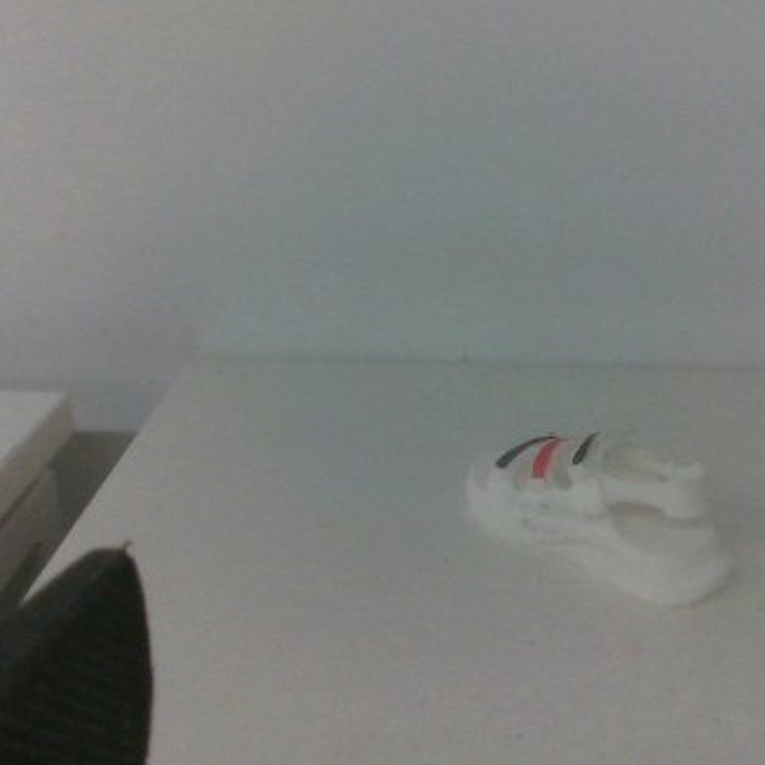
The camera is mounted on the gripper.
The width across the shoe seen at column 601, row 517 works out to 2.5in.
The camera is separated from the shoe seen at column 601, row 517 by 18.6in.
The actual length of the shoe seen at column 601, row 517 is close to 4.6in.
